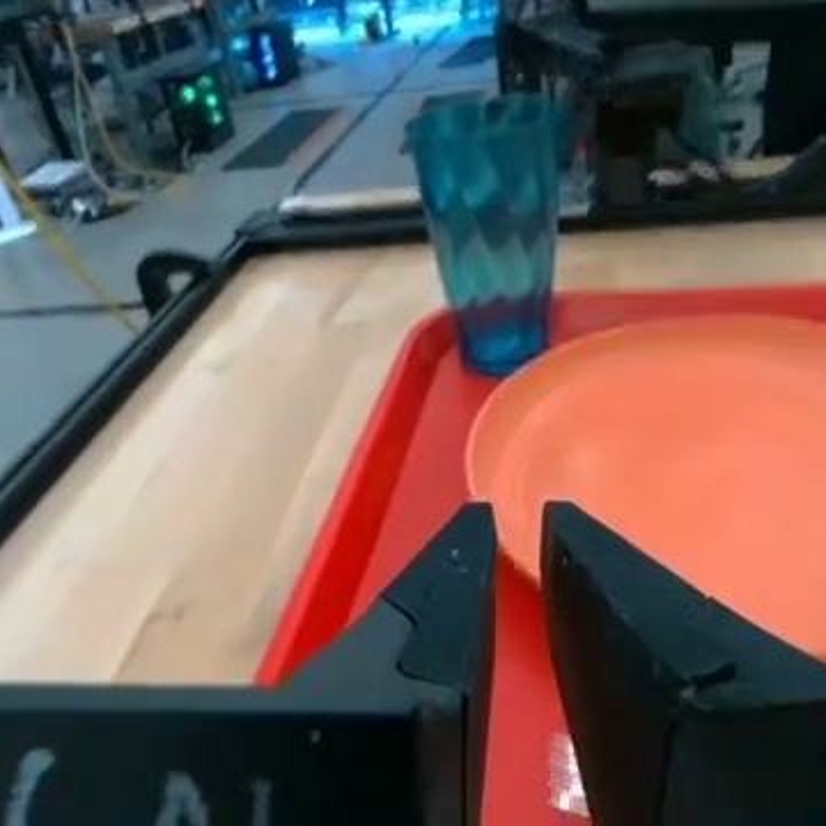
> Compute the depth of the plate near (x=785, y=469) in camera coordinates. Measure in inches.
about 14.8in
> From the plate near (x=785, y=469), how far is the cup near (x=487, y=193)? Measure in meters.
about 0.218m
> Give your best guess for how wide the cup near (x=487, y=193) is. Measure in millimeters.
about 76mm
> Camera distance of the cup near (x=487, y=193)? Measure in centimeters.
about 41.9cm
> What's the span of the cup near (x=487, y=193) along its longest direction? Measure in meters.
about 0.172m
